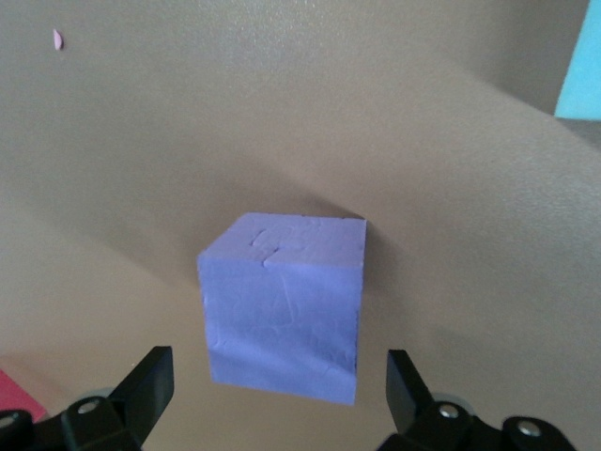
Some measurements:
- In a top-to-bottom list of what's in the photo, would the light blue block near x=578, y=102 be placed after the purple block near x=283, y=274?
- No
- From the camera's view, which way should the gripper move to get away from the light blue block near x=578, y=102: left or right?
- Left
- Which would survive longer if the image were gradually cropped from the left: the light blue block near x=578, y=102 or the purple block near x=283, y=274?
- The light blue block
